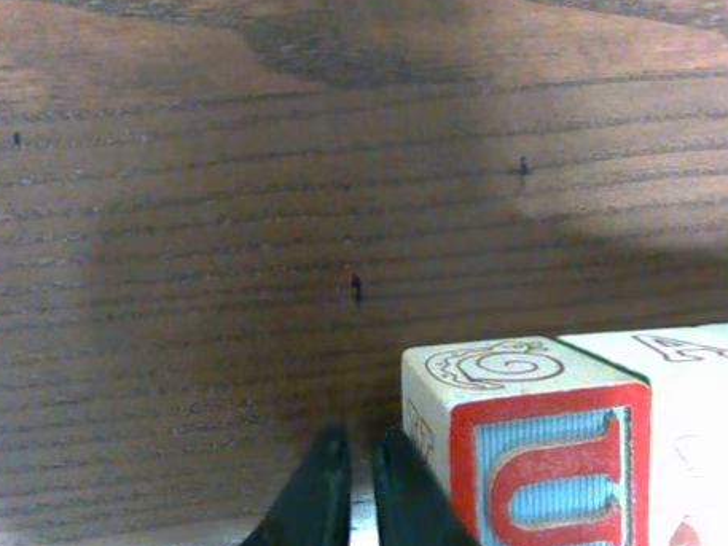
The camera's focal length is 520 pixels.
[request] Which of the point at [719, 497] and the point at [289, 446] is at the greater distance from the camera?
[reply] the point at [289, 446]
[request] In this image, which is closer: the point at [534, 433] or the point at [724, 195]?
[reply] the point at [534, 433]
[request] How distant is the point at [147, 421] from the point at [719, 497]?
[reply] about 92 mm
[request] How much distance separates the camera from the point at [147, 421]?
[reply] about 92 mm
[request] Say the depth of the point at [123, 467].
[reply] about 92 mm
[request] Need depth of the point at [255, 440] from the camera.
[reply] about 95 mm
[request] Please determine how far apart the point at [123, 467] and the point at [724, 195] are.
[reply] about 127 mm
